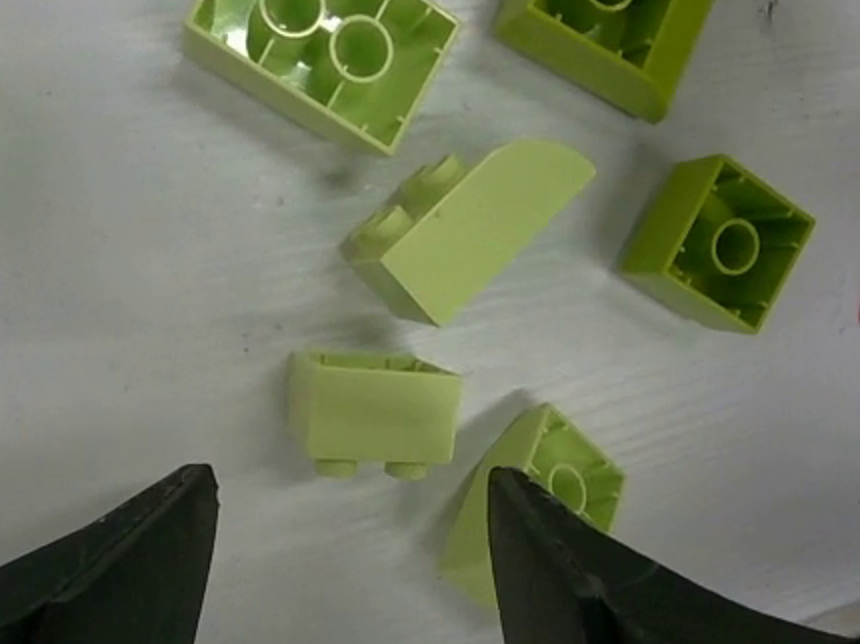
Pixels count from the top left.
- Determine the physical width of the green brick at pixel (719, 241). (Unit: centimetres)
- 3.6 centimetres
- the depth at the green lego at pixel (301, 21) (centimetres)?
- 16.0 centimetres
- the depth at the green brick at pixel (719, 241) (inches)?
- 7.6 inches
